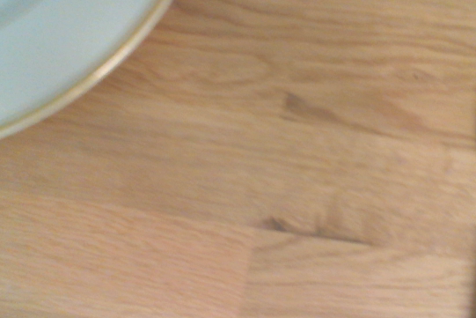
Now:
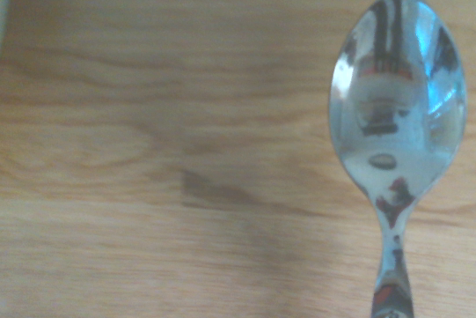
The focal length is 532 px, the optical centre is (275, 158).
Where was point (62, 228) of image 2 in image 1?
[184, 126]
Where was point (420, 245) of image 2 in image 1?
[465, 167]
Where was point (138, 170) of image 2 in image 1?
[249, 86]
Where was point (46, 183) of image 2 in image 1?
[175, 89]
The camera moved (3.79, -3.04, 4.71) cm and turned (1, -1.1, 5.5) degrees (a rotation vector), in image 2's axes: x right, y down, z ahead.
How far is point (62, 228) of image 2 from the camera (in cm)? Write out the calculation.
Same point in image 1: (184, 126)
Lens distortion: small
Without the rotation = (184, 126) rotated by (-1, 1.1, -5.5) degrees = (192, 144)
Shift in x = 192 − 62 = 130 px
Pixels from centre = 192 − 275 = -83 px
Depth = (focal length × move right − pixels from centre × move ahead) / shift = (532 × 3.79 − (-83) × 4.71) / 130 = (2016.28 − (-390.93)) / 130 = 2407.21 / 130 = 18.5 cm
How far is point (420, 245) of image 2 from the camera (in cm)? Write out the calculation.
Same point in image 1: (465, 167)
Lens distortion: small
Without the rotation = (465, 167) rotated by (-1, 1.1, -5.5) degrees = (477, 157)
Shift in y = 157 − 245 = -88 px
Pixels from centre = 157 − 158 = -1 px
Depth = (focal length × move down − pixels from centre × move ahead) / shift = (532 × (-3.04) − (-1) × 4.71) / (-88) = (-1617.28 − (-4.71)) / (-88) = -1612.57 / (-88) = 18.3 cm
